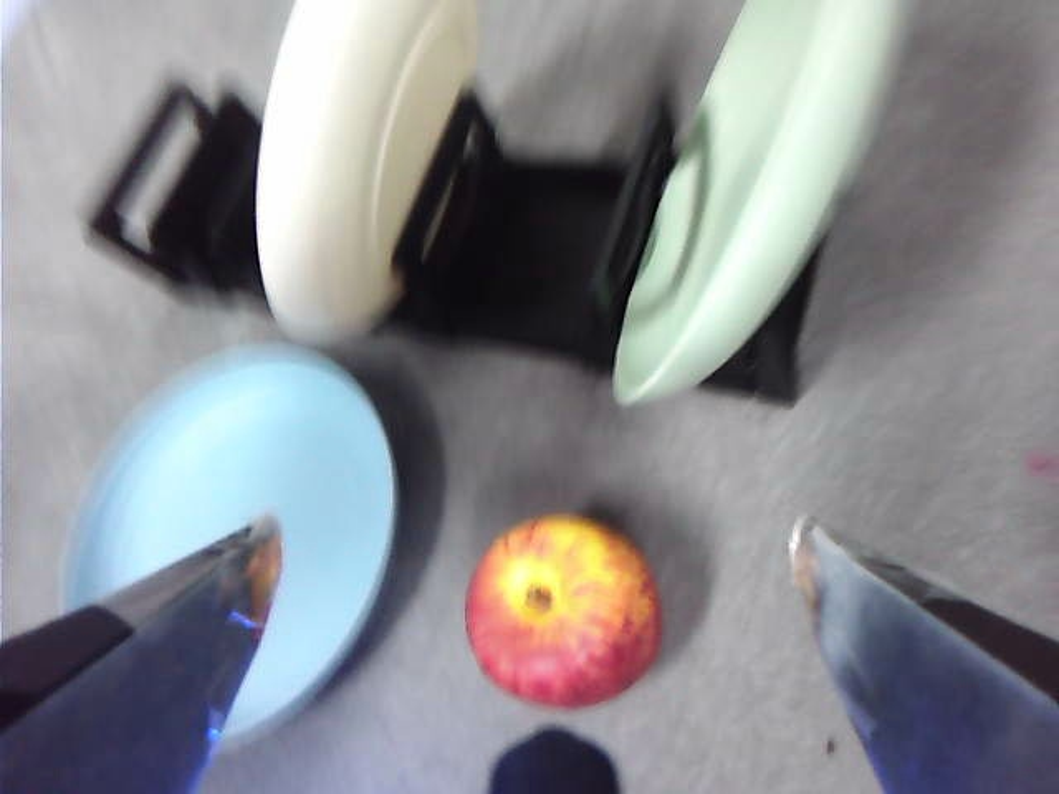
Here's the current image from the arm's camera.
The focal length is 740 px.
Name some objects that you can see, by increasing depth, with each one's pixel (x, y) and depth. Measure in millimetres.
1. light green plate: [783, 121], 185 mm
2. red apple: [563, 611], 264 mm
3. light blue plate: [283, 432], 417 mm

